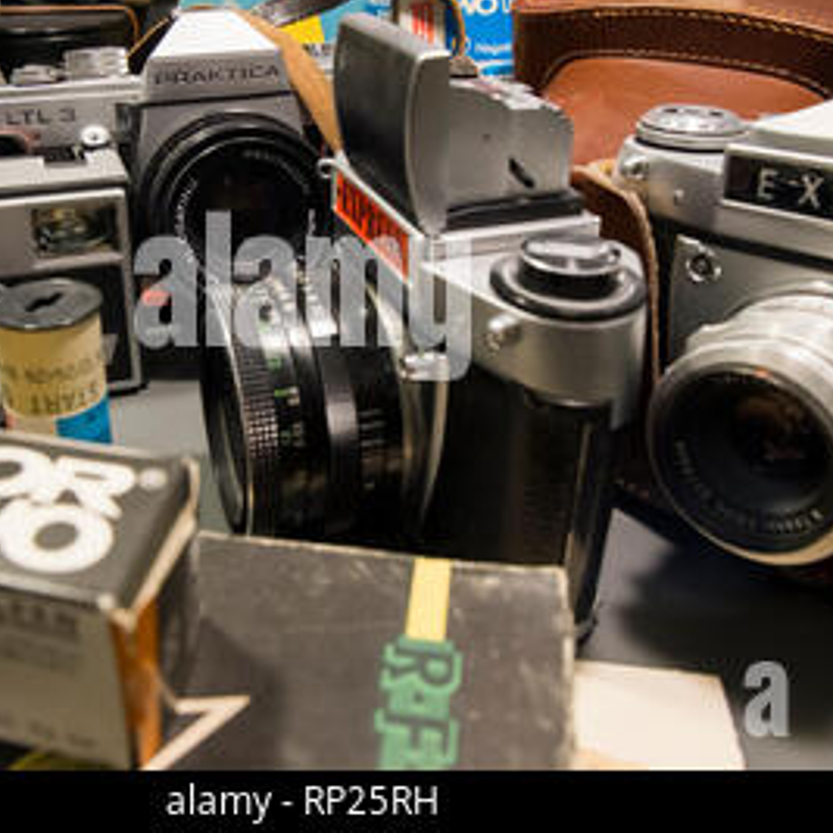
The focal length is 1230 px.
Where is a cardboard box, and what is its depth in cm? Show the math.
Location: (372, 662)
Endpoints: (194, 656), (572, 669)
Apparent span = sqrt((572 - 194)**2 + (669 - 656)**2) = 378 px
True span ~ 7.4 cm
Distance from the camera = focal length * true span / apparent span = 1230 * 7.4 / 378 = 24.1 cm
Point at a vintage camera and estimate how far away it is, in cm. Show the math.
Location: (435, 335)
Endpoints: (416, 547), (447, 54)
Apparent span = sqrt((447 - 416)**2 + (547 - 54)**2) = 494 px
True span ~ 12.0 cm
Distance from the camera = focal length * true span / apparent span = 1230 * 12.0 / 494 = 29.9 cm
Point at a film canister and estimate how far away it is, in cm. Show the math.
Location: (51, 360)
Endpoints: (35, 282), (70, 435)
Apparent span = sqrt((70 - 35)**2 + (435 - 282)**2) = 157 px
True span ~ 3.6 cm
Distance from the camera = focal length * true span / apparent span = 1230 * 3.6 / 157 = 28.2 cm
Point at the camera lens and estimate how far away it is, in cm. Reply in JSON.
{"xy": [797, 425], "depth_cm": 29.9}
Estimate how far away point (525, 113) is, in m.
0.293
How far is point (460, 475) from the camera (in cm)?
30.9
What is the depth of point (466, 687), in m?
0.237
